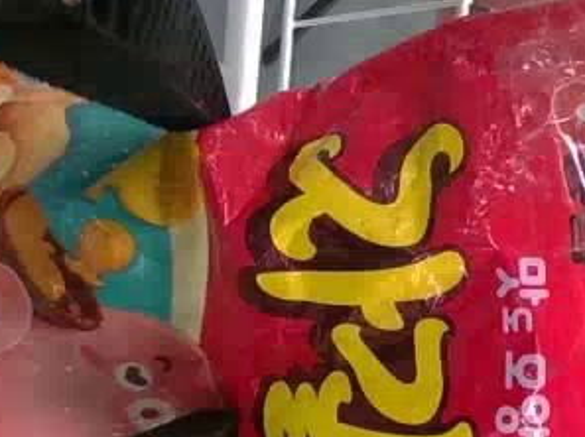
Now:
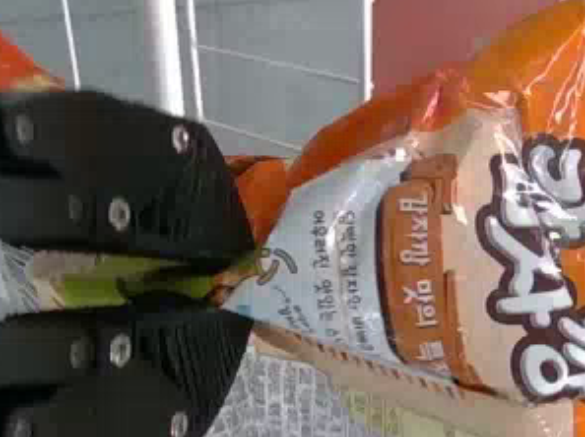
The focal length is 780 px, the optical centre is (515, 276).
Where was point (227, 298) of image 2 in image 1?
moved
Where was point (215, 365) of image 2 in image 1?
moved
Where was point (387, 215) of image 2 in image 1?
moved
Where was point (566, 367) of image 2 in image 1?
out of view
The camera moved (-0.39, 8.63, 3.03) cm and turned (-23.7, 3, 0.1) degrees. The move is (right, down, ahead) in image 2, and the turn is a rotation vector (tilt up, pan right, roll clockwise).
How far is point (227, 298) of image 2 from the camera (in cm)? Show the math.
Same point in image 1: it moved, so can't triangulate
Depth: about 16.7 cm
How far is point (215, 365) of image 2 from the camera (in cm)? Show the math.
Same point in image 1: it moved, so can't triangulate
Depth: about 16.5 cm
